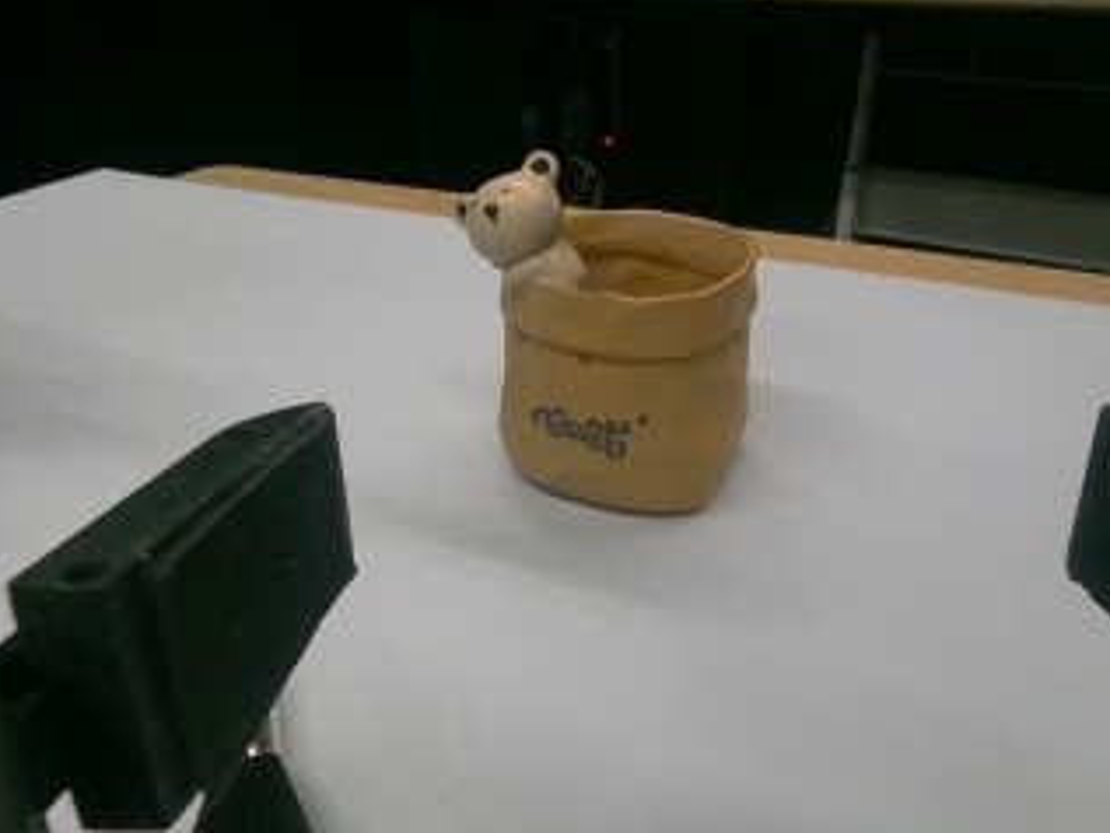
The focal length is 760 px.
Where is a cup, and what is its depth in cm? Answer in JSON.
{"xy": [632, 386], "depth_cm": 21.5}
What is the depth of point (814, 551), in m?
0.23
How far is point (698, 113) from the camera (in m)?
1.67
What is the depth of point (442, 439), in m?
0.28
